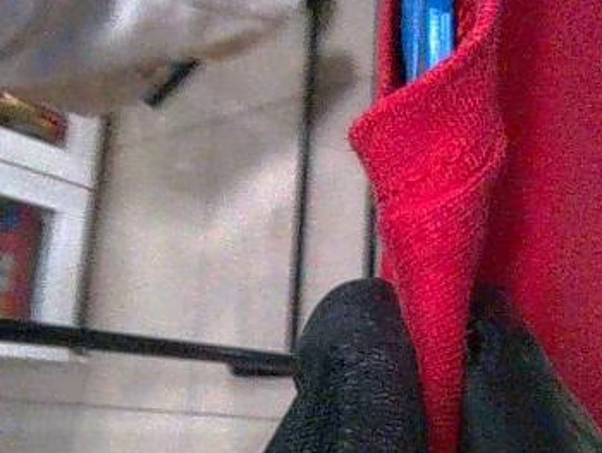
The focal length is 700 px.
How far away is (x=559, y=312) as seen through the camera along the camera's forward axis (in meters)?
0.102

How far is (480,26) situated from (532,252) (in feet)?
0.130

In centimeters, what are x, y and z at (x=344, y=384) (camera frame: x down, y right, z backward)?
(1.5, 0.4, -6.6)

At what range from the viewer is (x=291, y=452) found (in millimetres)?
63

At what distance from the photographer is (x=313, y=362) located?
0.072m

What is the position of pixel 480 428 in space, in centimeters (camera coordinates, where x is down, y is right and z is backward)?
(1.9, 1.7, -6.3)

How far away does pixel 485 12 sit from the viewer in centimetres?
7.2

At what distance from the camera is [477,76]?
69 millimetres

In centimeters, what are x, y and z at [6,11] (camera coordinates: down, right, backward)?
(-19.0, -26.1, -65.2)

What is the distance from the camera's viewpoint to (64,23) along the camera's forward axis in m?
0.719

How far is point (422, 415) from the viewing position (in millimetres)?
65

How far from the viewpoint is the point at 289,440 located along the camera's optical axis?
0.065 metres

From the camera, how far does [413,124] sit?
7.0 centimetres

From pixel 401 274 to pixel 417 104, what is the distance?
1.8 cm
